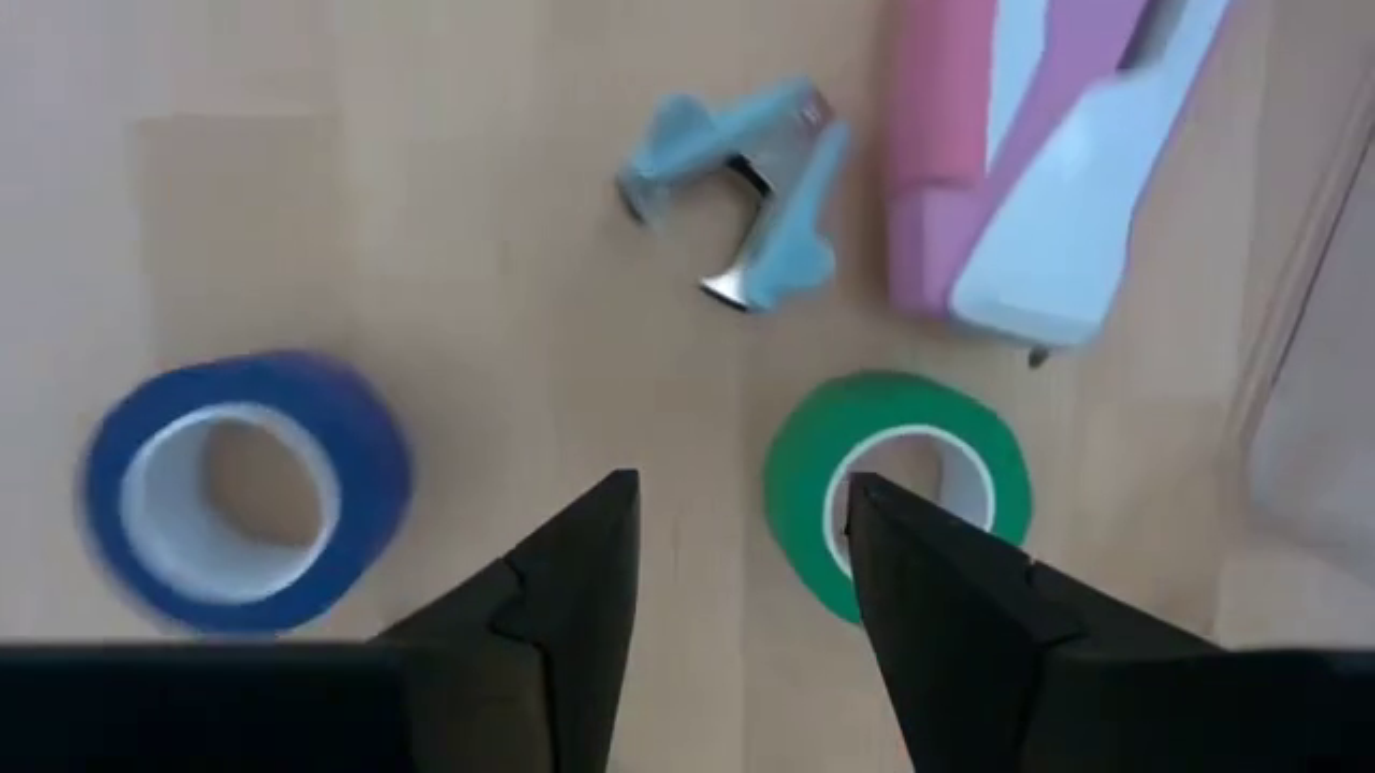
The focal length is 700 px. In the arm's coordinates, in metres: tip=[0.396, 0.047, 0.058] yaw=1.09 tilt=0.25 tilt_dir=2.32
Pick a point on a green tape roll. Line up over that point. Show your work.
Green tape roll: at (808, 477)
Where the gripper would land: (702, 420)
Error right in the picture ≈ 0.024 m
Error up in the picture ≈ -0.012 m
Picture right, in the arm's axes = (cos(yaw), sin(yaw)) = (cos(1.09), sin(1.09)) = (0.462, 0.887)
Picture up, in the arm's axes = (-sin(yaw), cos(yaw)) = (-0.887, 0.462)
Move = error right × picture right + error up × picture up = 0.024 × (0.462, 0.887) + (-0.012) × (-0.887, 0.462) = (0.022, 0.016) m
New position = tip + move = (0.396, 0.047) + (0.022, 0.016) = (0.418, 0.063) m
Distance to move = √(0.022² + 0.016²) = 0.027 m
Already lined up (within 0.02 m)? 0.027 ≥ 0.02, so no
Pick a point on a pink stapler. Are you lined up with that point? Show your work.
Pink stapler: at (1032, 162)
Where the gripper would land: (702, 420)
Error right in the picture ≈ 0.063 m
Error up in the picture ≈ 0.059 m
Picture right, in the arm's axes = (cos(yaw), sin(yaw)) = (cos(1.09), sin(1.09)) = (0.462, 0.887)
Picture up, in the arm's axes = (-sin(yaw), cos(yaw)) = (-0.887, 0.462)
Move = error right × picture right + error up × picture up = 0.063 × (0.462, 0.887) + 0.059 × (-0.887, 0.462) = (-0.023, 0.083) m
New position = tip + move = (0.396, 0.047) + (-0.023, 0.083) = (0.373, 0.130) m
Distance to move = √((-0.023)² + 0.083²) = 0.086 m
Lined up (within 0.02 m)? 0.086 ≥ 0.02, so no
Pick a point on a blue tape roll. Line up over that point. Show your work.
Blue tape roll: at (243, 488)
Where the gripper would land: (702, 420)
Error right in the picture ≈ -0.115 m
Error up in the picture ≈ -0.016 m
Picture right, in the arm's axes = (cos(yaw), sin(yaw)) = (cos(1.09), sin(1.09)) = (0.462, 0.887)
Picture up, in the arm's axes = (-sin(yaw), cos(yaw)) = (-0.887, 0.462)
Move = error right × picture right + error up × picture up = -0.115 × (0.462, 0.887) + (-0.016) × (-0.887, 0.462) = (-0.039, -0.109) m
New position = tip + move = (0.396, 0.047) + (-0.039, -0.109) = (0.357, -0.062) m
Distance to move = √((-0.039)² + (-0.109)²) = 0.116 m
Already lined up (within 0.02 m)? 0.116 ≥ 0.02, so no
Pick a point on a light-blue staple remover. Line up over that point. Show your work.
Light-blue staple remover: at (798, 228)
Where the gripper would land: (702, 420)
Error right in the picture ≈ 0.019 m
Error up in the picture ≈ 0.047 m
Picture right, in the arm's axes = (cos(yaw), sin(yaw)) = (cos(1.09), sin(1.09)) = (0.462, 0.887)
Picture up, in the arm's axes = (-sin(yaw), cos(yaw)) = (-0.887, 0.462)
Move = error right × picture right + error up × picture up = 0.019 × (0.462, 0.887) + 0.047 × (-0.887, 0.462) = (-0.033, 0.039) m
New position = tip + move = (0.396, 0.047) + (-0.033, 0.039) = (0.363, 0.086) m
Distance to move = √((-0.033)² + 0.039²) = 0.051 m
Already lined up (within 0.02 m)? 0.051 ≥ 0.02, so no
